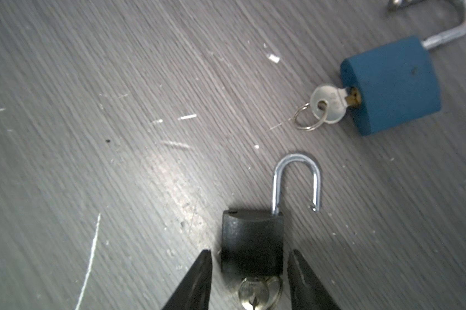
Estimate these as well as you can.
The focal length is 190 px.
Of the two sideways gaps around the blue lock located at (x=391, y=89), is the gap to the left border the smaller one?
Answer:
no
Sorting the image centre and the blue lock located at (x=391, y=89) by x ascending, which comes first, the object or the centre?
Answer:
the centre
